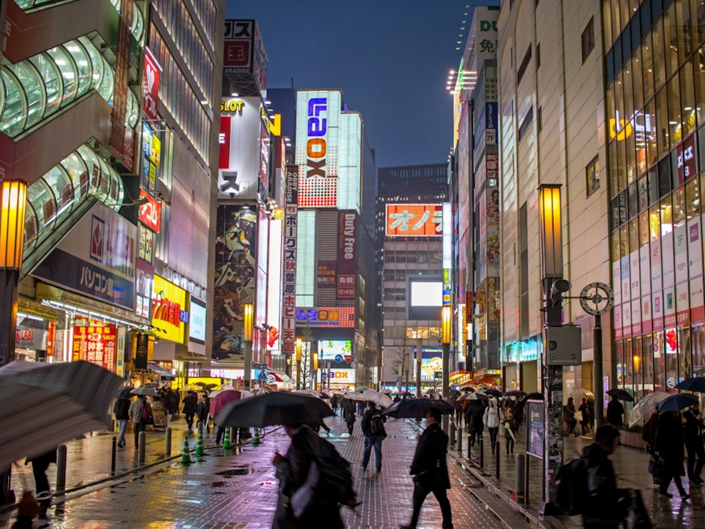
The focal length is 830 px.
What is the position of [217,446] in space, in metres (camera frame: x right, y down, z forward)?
(-4.58, 6.17, 28.42)

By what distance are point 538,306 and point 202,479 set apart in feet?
128

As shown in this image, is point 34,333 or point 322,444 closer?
point 322,444

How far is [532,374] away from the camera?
6016 cm

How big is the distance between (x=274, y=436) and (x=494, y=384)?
81.9 ft

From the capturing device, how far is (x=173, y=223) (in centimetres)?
5562

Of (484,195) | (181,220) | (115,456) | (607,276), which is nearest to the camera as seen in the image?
(115,456)

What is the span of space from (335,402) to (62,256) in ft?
129

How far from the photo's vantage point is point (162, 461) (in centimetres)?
2204

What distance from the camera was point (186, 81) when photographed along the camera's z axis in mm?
59552

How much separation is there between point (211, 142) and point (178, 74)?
13.3 m

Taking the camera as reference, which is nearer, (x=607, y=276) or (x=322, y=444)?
(x=322, y=444)

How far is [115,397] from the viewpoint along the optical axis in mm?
5979

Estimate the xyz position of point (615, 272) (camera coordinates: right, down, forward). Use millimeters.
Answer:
(11319, 331, 35693)

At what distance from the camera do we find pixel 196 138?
63.3 meters

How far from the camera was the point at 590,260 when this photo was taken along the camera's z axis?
39.9 meters

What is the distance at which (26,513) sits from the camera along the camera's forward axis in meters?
5.38

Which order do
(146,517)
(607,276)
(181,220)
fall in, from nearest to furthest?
(146,517) → (607,276) → (181,220)

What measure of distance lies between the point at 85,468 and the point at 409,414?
8837mm

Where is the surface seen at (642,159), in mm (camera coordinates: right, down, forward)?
(11187, -4044, 31914)

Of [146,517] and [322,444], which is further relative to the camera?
[146,517]

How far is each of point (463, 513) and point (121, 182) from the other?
2807cm

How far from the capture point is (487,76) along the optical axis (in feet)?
257
